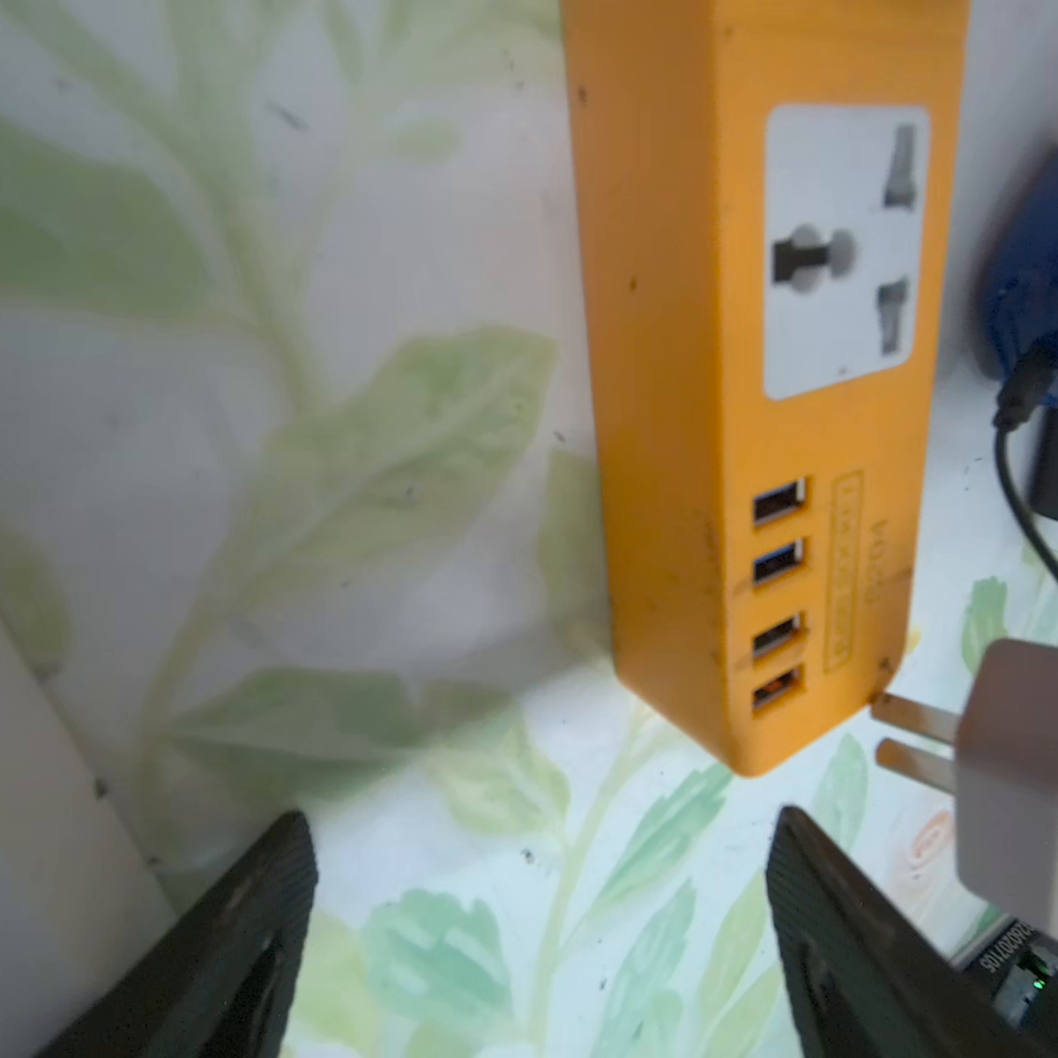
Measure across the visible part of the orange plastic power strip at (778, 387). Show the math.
Physical size ≈ 5.8 cm
Edges: (593, 387), (931, 387)
Apparent size = 931 - 593 = 338 px
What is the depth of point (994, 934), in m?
0.282
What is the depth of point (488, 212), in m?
0.088
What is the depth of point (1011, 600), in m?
0.209
